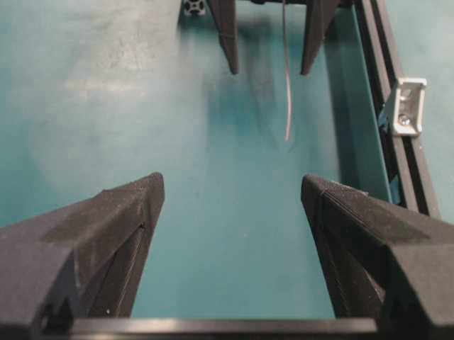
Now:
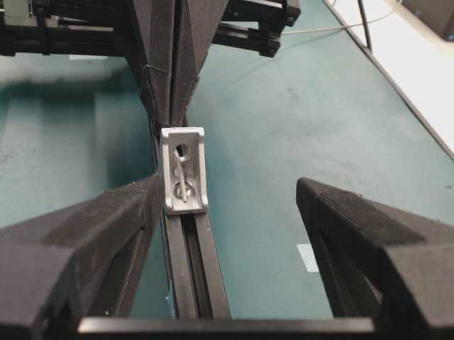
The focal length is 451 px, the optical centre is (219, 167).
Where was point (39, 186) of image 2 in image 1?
[289, 106]
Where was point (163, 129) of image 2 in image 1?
[399, 78]
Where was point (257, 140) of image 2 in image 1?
[444, 84]
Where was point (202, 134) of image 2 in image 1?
[425, 83]
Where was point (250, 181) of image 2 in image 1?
[437, 116]
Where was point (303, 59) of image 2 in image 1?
out of view
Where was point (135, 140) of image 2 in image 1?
[350, 77]
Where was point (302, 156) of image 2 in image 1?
out of view
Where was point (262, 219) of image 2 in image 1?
[446, 145]
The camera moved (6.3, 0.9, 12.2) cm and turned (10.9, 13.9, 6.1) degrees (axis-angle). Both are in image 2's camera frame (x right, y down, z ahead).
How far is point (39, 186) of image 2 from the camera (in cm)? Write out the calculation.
Same point in image 1: (289, 106)
Lens distortion: small
Corrected for the turn = (289, 106) rotated by (-10.9, -13.9, -6.1) degrees = (176, 191)
Parallax in x = 176 - 39 = 137 px
Pixels from centre = 176 - 219 = -43 px
Depth = (focal length * move right - pixels from centre * move ahead) / parallax = (451 * 6.3 - (-43) * 12.2) / 137 = (2841.3 - (-524.6)) / 137 = 3365.9 / 137 = 24.6 cm
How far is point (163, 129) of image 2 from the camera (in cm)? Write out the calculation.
Same point in image 1: (399, 78)
Lens distortion: small
Corrected for the turn = (399, 78) rotated by (-10.9, -13.9, -6.1) degrees = (274, 156)
Parallax in x = 274 - 163 = 111 px
Pixels from centre = 274 - 219 = 55 px
Depth = (focal length * move right - pixels from centre * move ahead) / parallax = (451 * 6.3 - 55 * 12.2) / 111 = (2841.3 - 671) / 111 = 2170.3 / 111 = 19.6 cm
